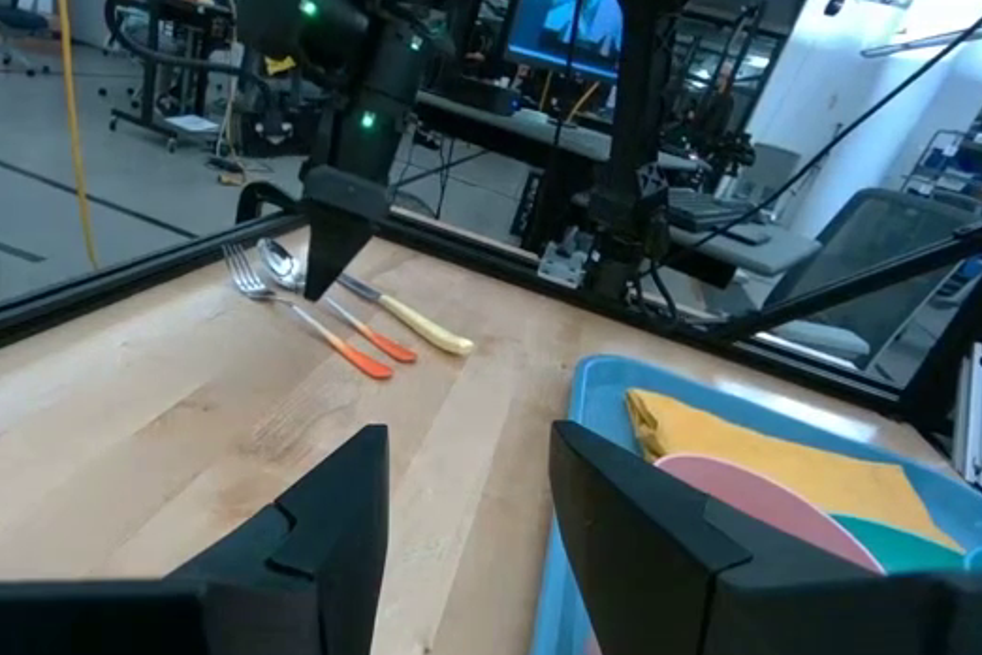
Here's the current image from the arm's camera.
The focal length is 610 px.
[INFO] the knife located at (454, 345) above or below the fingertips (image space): above
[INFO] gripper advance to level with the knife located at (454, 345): 401 mm
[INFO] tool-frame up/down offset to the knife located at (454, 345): down 134 mm
